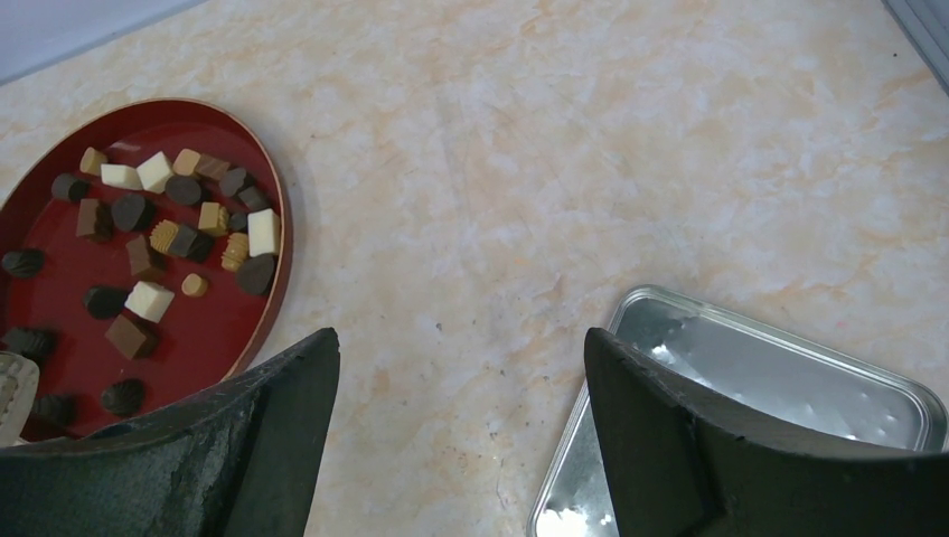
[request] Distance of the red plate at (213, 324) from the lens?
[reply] 38.3 cm
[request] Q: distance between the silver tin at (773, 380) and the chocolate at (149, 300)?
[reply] 45.6 cm
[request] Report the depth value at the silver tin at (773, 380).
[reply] 29.5 cm
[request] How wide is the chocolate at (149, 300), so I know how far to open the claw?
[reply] 3.0 cm
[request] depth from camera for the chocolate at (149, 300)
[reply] 38.4 cm
